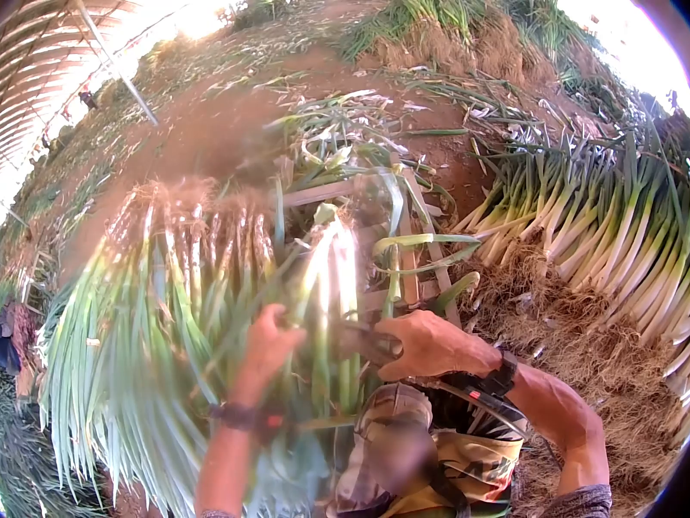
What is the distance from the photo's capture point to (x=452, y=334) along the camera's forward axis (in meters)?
0.30

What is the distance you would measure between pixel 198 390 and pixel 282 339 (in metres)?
0.23

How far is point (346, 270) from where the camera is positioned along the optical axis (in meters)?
0.58

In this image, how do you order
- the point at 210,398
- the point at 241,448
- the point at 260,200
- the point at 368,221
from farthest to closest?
the point at 368,221 > the point at 260,200 > the point at 210,398 > the point at 241,448

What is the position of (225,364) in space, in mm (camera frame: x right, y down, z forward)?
(-226, 200, 440)

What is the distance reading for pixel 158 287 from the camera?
463 millimetres

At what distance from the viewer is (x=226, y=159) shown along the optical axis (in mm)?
1204

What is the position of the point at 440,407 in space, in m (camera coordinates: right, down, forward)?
(0.209, 0.310, 0.475)

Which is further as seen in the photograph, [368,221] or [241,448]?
[368,221]

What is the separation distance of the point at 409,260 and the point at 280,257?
31.0 centimetres

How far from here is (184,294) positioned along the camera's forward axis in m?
0.48

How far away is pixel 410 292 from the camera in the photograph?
56.4cm

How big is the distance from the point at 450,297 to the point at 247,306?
1.445 ft

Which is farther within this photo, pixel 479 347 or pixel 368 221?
pixel 368 221

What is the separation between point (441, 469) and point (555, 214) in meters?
0.70

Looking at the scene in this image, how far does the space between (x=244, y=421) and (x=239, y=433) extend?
0.066 feet

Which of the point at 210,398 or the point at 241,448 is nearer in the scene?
the point at 241,448

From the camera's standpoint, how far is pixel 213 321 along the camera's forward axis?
519 millimetres

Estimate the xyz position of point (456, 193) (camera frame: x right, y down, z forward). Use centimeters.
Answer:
(45.1, -26.3, 98.5)

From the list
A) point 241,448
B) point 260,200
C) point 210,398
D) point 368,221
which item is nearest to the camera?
point 241,448

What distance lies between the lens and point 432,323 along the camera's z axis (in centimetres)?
31.5

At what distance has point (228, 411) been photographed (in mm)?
288

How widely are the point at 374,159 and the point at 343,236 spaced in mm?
522
